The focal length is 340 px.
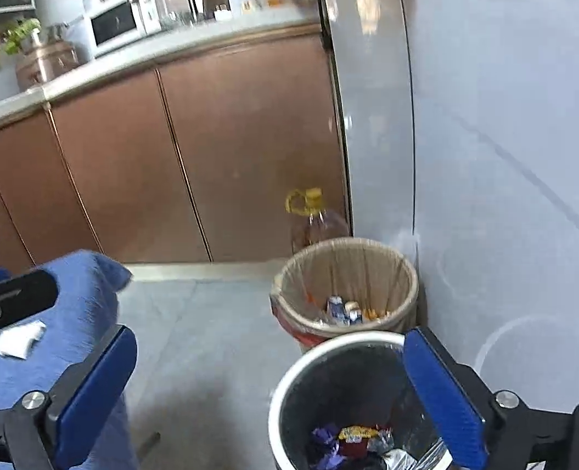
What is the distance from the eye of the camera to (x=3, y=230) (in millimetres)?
691

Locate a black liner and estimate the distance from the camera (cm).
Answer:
(321, 392), 45.4 cm

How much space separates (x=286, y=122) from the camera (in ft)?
2.663

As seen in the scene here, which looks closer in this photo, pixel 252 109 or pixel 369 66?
pixel 369 66

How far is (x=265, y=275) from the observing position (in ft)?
3.532

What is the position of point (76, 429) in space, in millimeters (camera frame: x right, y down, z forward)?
(-53, 49, 62)

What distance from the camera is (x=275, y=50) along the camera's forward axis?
0.716 metres

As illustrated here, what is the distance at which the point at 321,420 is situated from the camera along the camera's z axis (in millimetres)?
470

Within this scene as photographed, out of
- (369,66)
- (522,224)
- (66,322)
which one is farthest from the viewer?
(369,66)

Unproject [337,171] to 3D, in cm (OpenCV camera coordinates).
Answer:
(12.5, -16.5, 86.4)

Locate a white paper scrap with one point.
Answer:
[20, 338]

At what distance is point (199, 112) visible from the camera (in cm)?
82.0

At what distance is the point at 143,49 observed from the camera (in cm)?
73.2

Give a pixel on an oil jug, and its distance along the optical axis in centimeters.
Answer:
(313, 221), 83.4 centimeters

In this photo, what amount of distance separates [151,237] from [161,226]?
6.7cm

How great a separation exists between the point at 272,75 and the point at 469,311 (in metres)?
0.665

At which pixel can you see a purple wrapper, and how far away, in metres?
[325,436], 0.463 metres

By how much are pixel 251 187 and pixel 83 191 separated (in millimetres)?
601

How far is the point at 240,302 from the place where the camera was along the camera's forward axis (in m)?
1.029

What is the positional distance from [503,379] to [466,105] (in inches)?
11.37

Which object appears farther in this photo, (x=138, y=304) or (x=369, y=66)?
(x=138, y=304)

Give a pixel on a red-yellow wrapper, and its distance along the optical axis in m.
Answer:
(358, 433), 0.443 m
